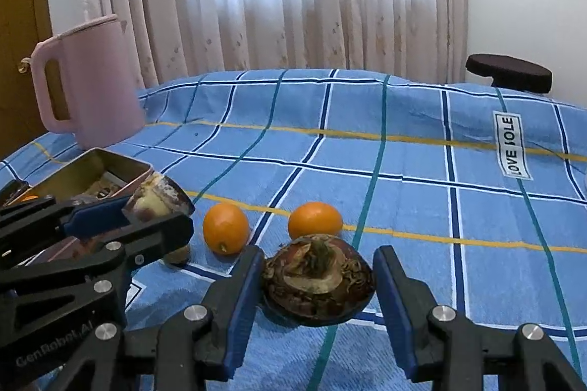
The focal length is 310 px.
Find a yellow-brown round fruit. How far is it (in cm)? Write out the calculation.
Position in the image: (311, 218)
Edge pixels: (288, 222), (341, 217)
Apparent span = √((341 − 288)² + (222 − 217)²) = 53 px
Actual span ≈ 3.8 cm
Distance = focal length × actual span / apparent span = 310 × 3.8 / 53 = 22.2 cm
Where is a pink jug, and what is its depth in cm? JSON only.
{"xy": [98, 81], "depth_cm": 39.4}
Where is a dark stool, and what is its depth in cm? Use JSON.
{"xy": [510, 72], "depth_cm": 154.7}
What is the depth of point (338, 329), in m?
0.163
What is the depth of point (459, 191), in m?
0.264
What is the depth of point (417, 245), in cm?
21.5
